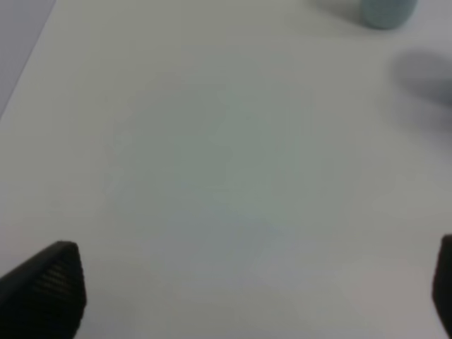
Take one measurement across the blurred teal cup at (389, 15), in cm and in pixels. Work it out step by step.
True size ≈ 5.8 cm
Edge pixels: (359, 15), (411, 15)
Size in the image = 411 - 359 = 52 px
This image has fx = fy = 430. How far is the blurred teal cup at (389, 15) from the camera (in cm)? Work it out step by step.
Distance = focal length · true size / size in the image = 430 · 5.8 / 52 = 48.0 cm
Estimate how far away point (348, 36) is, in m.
0.513
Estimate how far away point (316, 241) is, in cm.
34.6
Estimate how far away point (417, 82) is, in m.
0.456
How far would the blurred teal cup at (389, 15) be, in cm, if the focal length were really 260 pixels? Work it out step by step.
Distance = focal length · true size / size in the image = 260 · 5.8 / 52 = 29.0 cm
